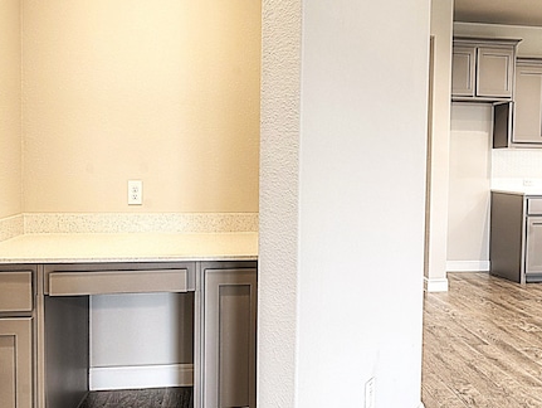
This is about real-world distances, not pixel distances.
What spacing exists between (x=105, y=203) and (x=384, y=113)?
1469mm

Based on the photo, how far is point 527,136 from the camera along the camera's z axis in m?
5.98

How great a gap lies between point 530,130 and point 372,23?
4708mm

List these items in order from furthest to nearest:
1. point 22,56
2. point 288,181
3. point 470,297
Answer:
point 470,297 → point 22,56 → point 288,181

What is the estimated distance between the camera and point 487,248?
6.40 m

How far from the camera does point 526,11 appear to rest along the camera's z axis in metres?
5.76

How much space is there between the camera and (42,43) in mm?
2724

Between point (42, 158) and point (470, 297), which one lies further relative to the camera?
point (470, 297)

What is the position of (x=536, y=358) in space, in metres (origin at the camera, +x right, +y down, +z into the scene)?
(1.61, 0.93, 3.52)

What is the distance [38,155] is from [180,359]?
1.23 meters

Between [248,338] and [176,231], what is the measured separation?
30.3 inches

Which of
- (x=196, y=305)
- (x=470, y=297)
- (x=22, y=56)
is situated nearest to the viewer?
(x=196, y=305)

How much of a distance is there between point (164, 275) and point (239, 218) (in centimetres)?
70

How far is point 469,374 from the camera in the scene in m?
3.24

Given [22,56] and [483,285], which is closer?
[22,56]

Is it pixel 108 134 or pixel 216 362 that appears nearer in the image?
pixel 216 362

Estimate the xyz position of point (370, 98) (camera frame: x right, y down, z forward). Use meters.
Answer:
(0.33, -0.35, 1.91)

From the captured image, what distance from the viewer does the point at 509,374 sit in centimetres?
324

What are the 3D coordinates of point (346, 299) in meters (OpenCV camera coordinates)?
(0.24, 0.30, 1.82)

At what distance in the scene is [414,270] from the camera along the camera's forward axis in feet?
7.68

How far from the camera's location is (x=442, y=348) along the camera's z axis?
12.2 feet

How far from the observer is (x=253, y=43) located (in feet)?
9.29

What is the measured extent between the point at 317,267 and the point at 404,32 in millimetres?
1019
